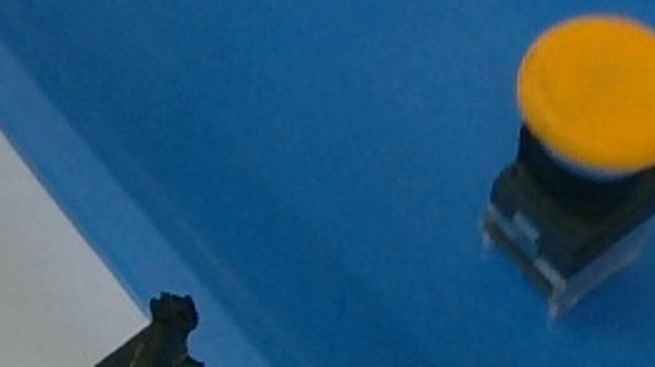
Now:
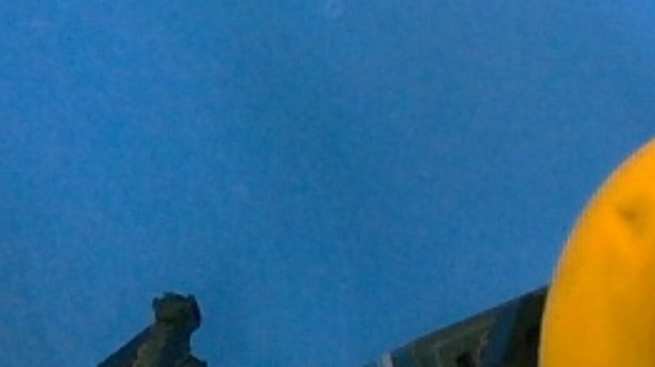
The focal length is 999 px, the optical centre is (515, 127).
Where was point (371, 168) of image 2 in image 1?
[457, 158]
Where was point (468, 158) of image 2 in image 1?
[502, 142]
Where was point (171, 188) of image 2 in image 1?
[370, 190]
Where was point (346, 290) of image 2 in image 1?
[464, 210]
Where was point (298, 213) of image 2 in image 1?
[431, 185]
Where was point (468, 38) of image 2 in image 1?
[484, 92]
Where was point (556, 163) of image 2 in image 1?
hidden
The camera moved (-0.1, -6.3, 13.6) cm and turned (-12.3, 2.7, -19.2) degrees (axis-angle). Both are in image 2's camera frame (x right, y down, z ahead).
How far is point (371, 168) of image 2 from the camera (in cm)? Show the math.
Match in image 1: (457, 158)
Lens distortion: small
Corrected for the turn = (457, 158) rotated by (12.3, -2.7, 19.2) degrees = (438, -84)
Disparity in y = -84 − 168 = -252 px
Pixels from centre = -84 − 127 = -211 px
Depth = (focal length × move down − pixels from centre × move ahead) ÷ disparity = (999 × (-6.3) − (-211) × 13.6) ÷ (-252) = (-6293.7 − (-2869.6)) ÷ (-252) = -3424.1 ÷ (-252) = 13.6 cm
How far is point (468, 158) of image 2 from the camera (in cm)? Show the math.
Match in image 1: (502, 142)
Lens distortion: small
Corrected for the turn = (502, 142) rotated by (12.3, -2.7, 19.2) degrees = (487, -85)
Disparity in y = -85 − 158 = -243 px
Pixels from centre = -85 − 127 = -212 px
Depth = (focal length × move down − pixels from centre × move ahead) ÷ disparity = (999 × (-6.3) − (-212) × 13.6) ÷ (-243) = (-6293.7 − (-2883.2)) ÷ (-243) = -3410.5 ÷ (-243) = 14.0 cm
